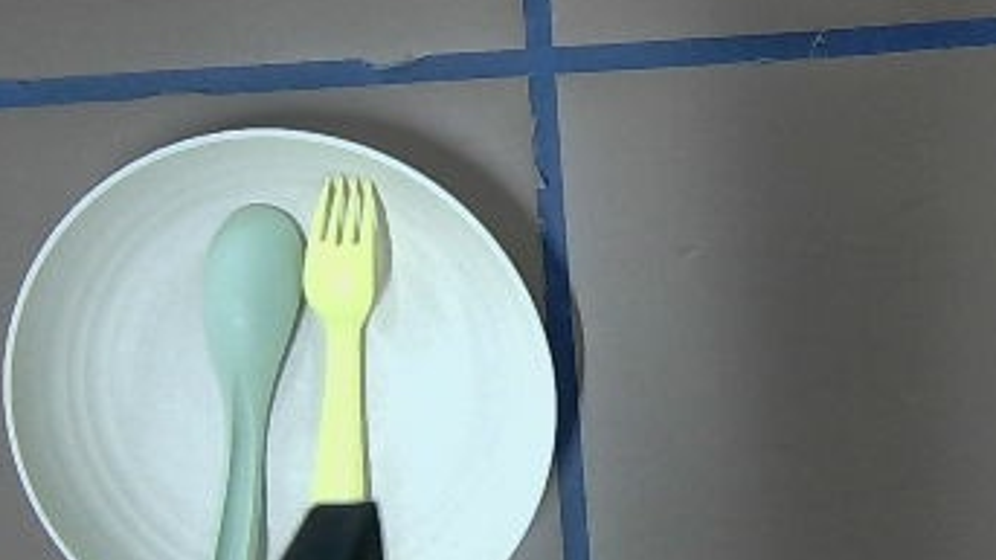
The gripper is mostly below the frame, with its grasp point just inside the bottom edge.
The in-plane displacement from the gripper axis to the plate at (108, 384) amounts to 0.23 meters to the left and 0.10 meters down.
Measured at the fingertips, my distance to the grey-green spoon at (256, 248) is 0.37 meters.
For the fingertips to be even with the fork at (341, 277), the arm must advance 0.32 meters.
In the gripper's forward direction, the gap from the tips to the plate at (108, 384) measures 0.32 meters.
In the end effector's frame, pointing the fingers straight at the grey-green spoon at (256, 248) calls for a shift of 0.17 meters to the left and 0.04 meters down.
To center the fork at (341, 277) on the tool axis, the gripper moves 0.14 meters to the left and 0.05 meters down.
